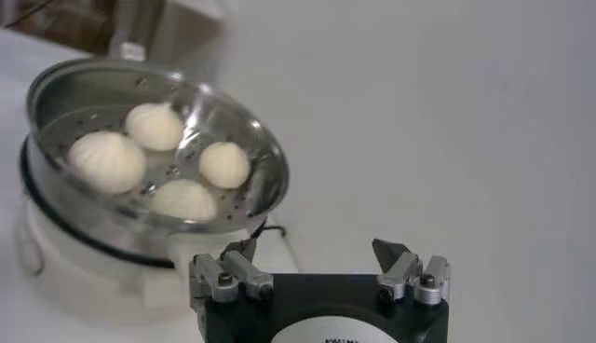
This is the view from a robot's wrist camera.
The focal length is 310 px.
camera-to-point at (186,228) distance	11 inches
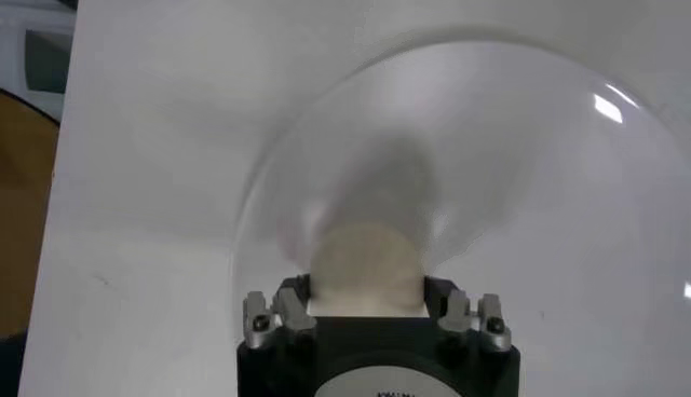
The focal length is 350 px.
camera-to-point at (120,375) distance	10 inches
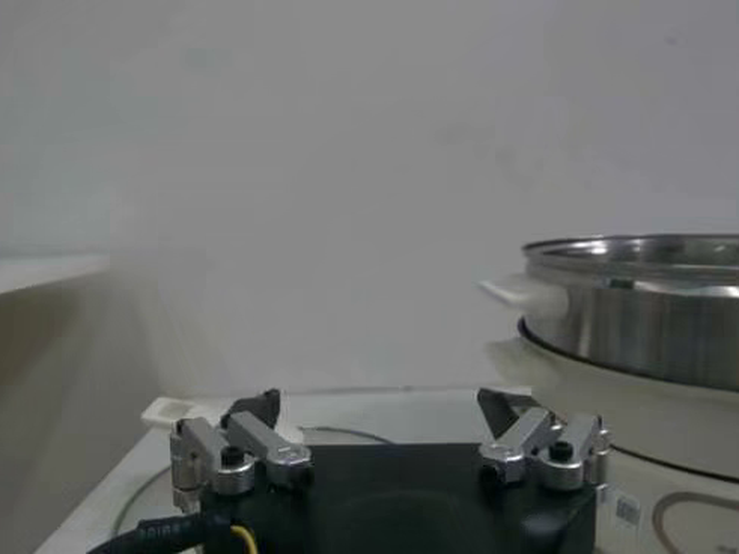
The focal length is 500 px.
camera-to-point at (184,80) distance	25 inches
